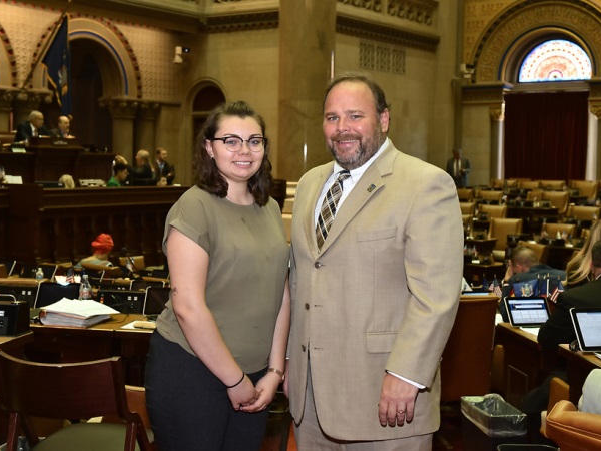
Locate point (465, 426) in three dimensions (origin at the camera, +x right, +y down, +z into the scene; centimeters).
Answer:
(82, 100, 438)

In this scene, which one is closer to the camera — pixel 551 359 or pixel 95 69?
pixel 551 359

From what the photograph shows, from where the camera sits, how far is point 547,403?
4.13 m

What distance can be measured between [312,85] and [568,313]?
6346 mm

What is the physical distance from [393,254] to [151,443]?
1101 mm

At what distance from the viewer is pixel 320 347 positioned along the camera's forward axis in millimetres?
2406

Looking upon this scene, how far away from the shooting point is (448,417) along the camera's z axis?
5.17 metres

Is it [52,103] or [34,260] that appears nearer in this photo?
[34,260]

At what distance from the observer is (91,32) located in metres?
14.8

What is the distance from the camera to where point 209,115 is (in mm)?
2475

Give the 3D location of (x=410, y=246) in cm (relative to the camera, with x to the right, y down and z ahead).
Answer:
(28, 5, 228)

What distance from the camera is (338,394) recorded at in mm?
2387

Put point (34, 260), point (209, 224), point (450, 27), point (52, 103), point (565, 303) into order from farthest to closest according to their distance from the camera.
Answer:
point (450, 27) → point (52, 103) → point (34, 260) → point (565, 303) → point (209, 224)

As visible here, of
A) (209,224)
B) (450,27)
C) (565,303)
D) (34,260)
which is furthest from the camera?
(450,27)

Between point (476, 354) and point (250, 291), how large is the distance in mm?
2667

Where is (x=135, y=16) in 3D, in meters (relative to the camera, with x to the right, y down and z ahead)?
(-2.79, -3.54, 14.89)

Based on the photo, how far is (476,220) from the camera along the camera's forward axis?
1211cm

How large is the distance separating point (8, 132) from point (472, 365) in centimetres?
963

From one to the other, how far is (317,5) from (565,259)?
12.9ft

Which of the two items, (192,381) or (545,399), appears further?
(545,399)

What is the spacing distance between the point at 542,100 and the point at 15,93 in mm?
13305

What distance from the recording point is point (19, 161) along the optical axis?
11.1 m

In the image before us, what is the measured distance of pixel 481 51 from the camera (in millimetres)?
20680
